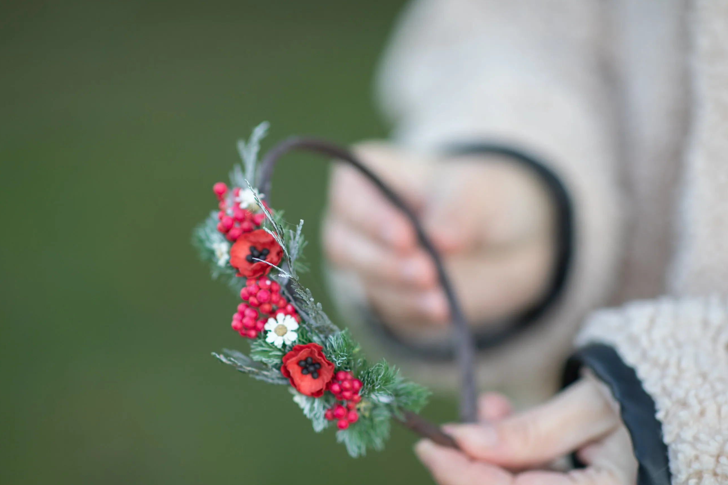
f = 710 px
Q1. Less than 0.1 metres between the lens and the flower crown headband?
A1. nope

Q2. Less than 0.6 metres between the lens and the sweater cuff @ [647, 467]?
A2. yep

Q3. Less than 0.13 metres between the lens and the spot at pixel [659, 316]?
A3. nope

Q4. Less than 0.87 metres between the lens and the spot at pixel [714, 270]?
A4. yep

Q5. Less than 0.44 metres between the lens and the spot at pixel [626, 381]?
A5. yep

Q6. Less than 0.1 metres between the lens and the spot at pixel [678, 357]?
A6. nope

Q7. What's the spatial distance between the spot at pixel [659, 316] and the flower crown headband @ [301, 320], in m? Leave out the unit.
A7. 0.158

